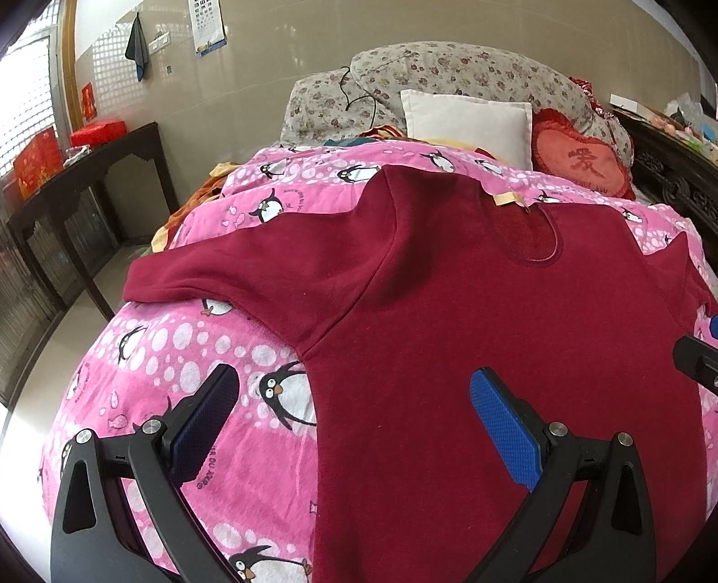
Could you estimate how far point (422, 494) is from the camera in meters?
0.126 meters

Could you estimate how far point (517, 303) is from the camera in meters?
0.194 meters

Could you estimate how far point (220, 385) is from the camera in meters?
0.091 meters

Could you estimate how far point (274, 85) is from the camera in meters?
0.942 meters

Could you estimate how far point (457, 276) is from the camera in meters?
0.212 meters

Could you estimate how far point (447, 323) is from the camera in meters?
0.192 meters

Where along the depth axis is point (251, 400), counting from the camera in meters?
0.173 meters

